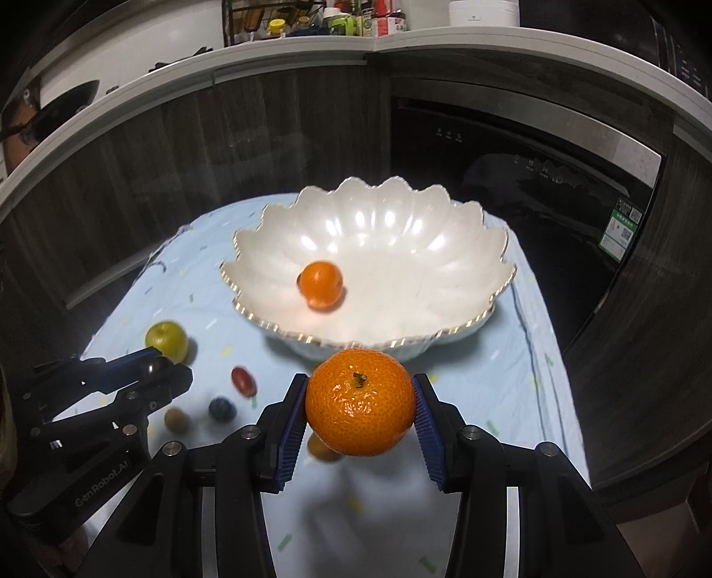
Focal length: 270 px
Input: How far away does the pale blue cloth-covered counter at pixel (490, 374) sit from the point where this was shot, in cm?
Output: Approximately 21.0 centimetres.
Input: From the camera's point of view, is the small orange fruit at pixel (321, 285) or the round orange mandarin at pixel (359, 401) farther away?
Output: the small orange fruit
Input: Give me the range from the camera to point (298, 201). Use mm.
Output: About 336 millimetres from the camera.
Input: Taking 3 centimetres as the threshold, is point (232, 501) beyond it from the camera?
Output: yes
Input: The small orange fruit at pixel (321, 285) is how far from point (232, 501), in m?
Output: Around 0.212 metres, point to point.
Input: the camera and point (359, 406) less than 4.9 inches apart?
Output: yes
